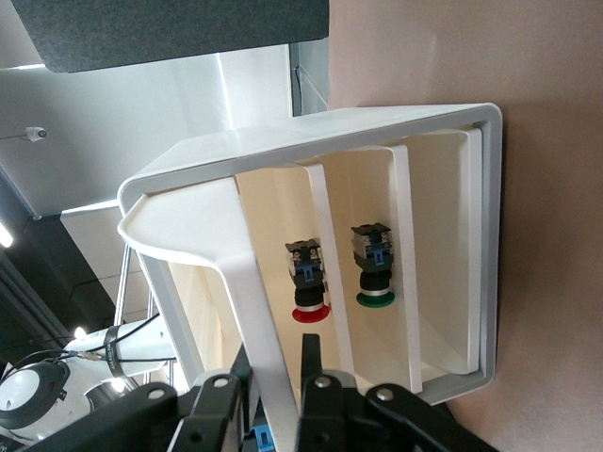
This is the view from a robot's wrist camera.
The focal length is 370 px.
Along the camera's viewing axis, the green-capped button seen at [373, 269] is 35 centimeters out.
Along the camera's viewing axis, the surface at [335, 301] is 31 centimeters out.
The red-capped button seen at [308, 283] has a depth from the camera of 35 centimeters.
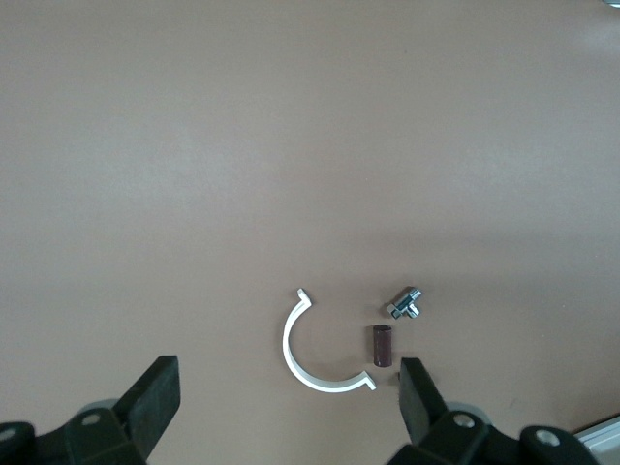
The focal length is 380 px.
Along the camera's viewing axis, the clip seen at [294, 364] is 60 centimeters out.
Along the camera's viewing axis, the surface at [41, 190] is 58 centimeters out.
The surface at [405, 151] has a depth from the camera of 59 centimeters.
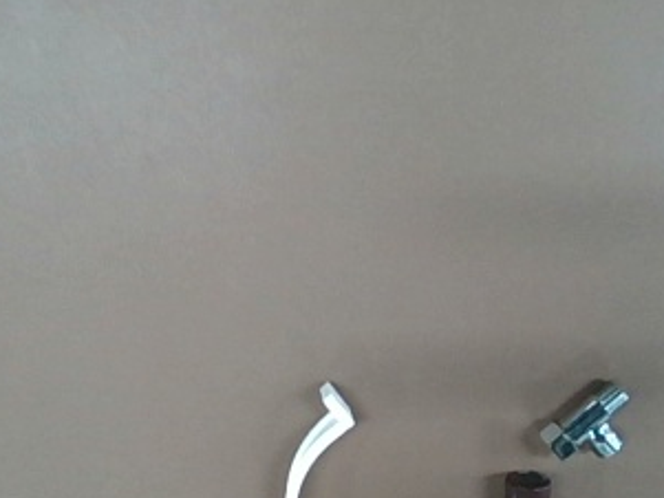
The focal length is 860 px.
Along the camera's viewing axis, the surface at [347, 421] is 53 centimeters out.
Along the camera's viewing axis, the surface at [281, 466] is 55 centimeters out.
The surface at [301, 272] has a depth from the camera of 54 centimeters.
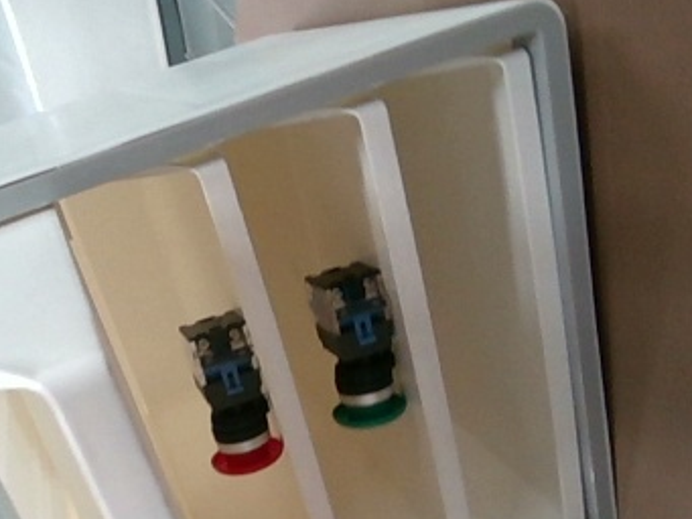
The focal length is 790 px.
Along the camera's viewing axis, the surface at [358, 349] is 38 centimeters out.
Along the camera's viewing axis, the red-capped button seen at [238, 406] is 38 centimeters out.
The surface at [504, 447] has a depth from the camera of 46 centimeters.
